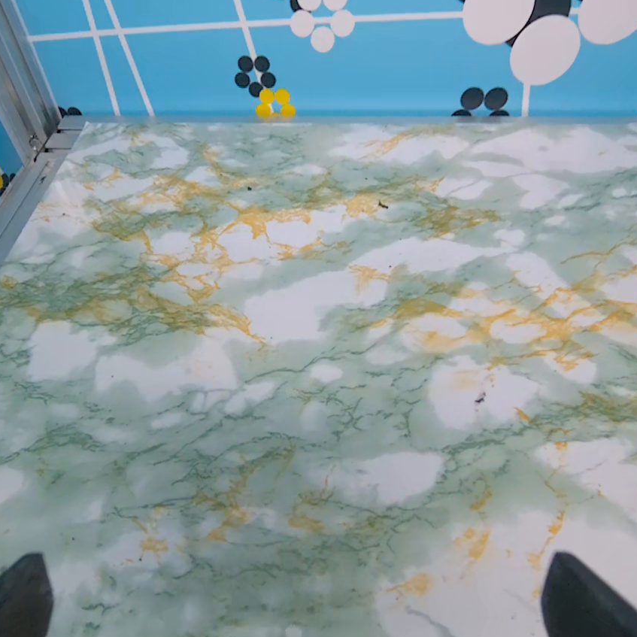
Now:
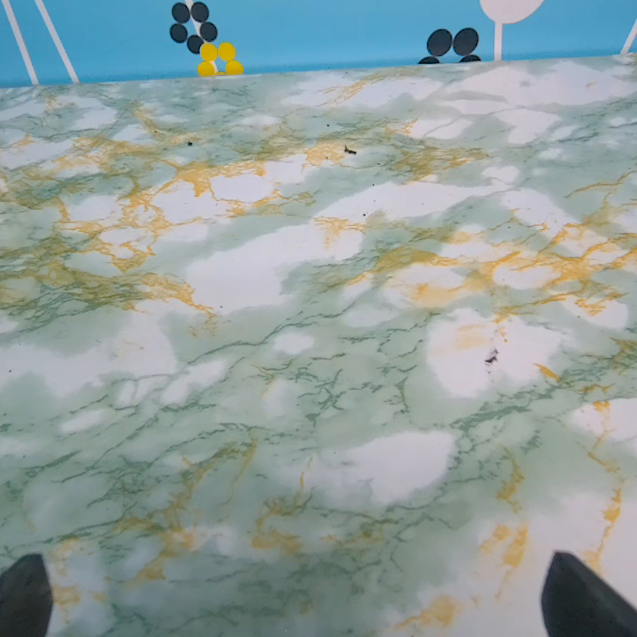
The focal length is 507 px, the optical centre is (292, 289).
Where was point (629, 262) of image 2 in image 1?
[605, 326]
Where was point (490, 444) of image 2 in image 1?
[470, 467]
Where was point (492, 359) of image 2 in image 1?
[480, 399]
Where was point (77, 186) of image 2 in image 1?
[158, 222]
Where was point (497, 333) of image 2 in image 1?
[487, 379]
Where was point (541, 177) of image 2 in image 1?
[544, 242]
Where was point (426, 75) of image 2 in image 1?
[455, 134]
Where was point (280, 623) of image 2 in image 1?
[306, 579]
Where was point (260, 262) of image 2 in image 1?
[303, 301]
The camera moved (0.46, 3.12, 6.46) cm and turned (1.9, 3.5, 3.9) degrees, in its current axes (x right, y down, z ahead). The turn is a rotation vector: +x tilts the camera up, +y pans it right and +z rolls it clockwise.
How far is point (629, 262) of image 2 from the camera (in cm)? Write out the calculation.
Same point in image 1: (605, 326)
Lens distortion: small
Without the rotation = (605, 326) rotated by (-1.9, -3.5, -3.9) degrees = (567, 322)
Parallax in x = 567 − 629 = -62 px
Pixels from centre = 567 − 292 = 275 px
Depth = (focal length × move right − pixels from centre × move ahead) ÷ parallax = (507 × 0.46 − 275 × 6.46) ÷ (-62) = (233.22 − 1776.5) ÷ (-62) = -1543.28 ÷ (-62) = 24.9 cm
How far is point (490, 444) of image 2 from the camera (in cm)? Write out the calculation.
Same point in image 1: (470, 467)
Lens distortion: small, but non-square pixels can throw off triangulation
Depth ≈ 19.1 cm
